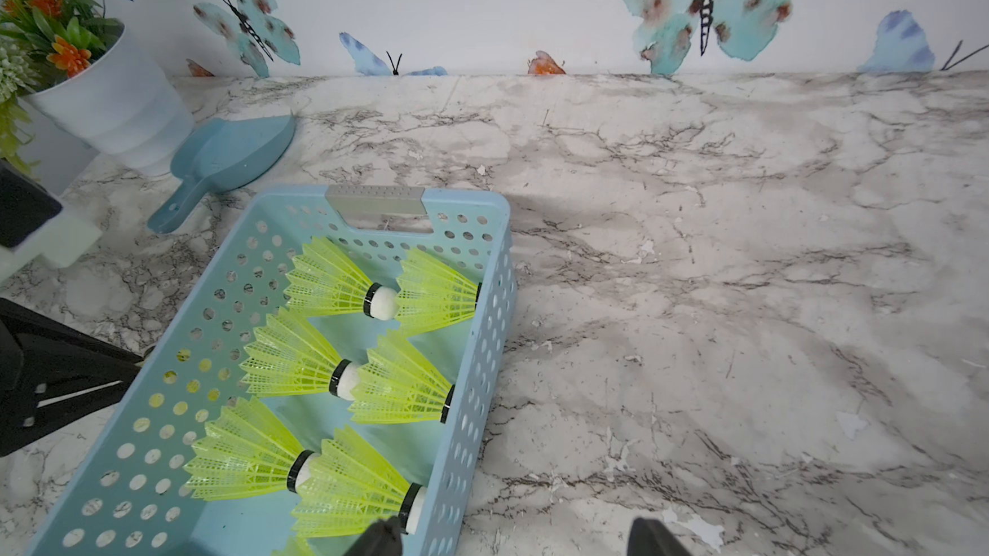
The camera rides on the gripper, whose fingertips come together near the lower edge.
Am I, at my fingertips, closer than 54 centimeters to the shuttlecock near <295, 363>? yes
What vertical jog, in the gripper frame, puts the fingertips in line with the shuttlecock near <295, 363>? down 4.8 centimeters
